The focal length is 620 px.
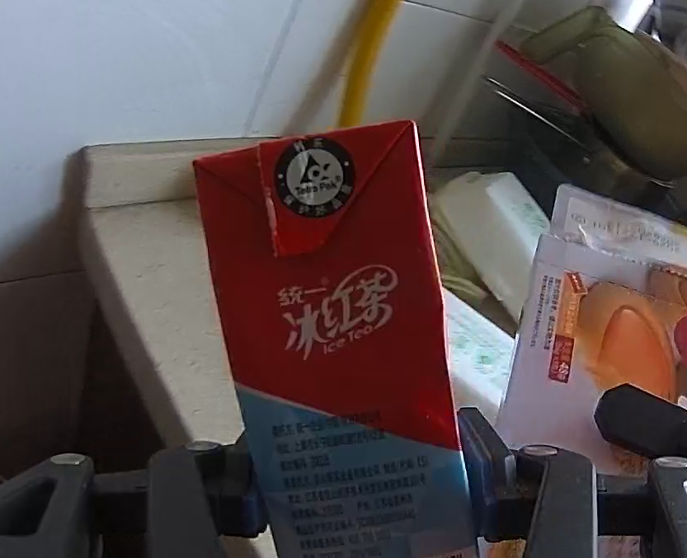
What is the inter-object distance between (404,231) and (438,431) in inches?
1.31

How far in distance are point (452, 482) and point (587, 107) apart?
49.9 centimetres

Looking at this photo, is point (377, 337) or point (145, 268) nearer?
point (377, 337)

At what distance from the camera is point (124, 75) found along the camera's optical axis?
1.135 feet

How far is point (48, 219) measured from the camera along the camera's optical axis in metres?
0.391

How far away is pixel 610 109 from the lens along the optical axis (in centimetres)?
49.4

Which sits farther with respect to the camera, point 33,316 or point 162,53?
point 33,316

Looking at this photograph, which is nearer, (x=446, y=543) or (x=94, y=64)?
(x=446, y=543)

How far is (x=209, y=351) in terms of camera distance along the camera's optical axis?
0.345 m

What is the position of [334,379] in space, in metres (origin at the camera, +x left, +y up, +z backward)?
(0.001, -0.016, -0.098)

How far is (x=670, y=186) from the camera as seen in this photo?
52.5 cm

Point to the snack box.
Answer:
(631,331)

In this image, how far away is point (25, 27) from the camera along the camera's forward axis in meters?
0.284

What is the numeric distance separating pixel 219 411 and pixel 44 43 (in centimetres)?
22.6

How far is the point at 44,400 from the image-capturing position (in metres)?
0.523

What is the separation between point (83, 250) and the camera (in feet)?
1.295

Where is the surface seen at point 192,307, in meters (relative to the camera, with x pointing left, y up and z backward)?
(0.091, -0.017, -0.365)

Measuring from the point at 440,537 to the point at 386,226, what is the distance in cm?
5.5
